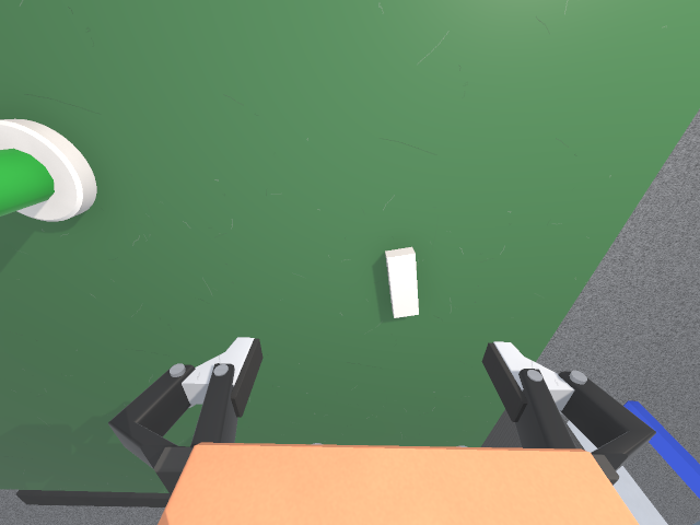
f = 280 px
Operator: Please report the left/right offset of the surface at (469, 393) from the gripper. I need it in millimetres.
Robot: 184 mm right
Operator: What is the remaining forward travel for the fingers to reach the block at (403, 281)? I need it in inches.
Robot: about 7.4 in
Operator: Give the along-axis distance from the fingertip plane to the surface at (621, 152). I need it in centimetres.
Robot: about 21.0 cm
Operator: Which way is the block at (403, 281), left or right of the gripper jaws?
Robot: right
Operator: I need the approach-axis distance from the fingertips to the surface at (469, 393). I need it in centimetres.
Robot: about 21.1 cm
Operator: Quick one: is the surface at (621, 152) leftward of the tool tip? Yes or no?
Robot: no
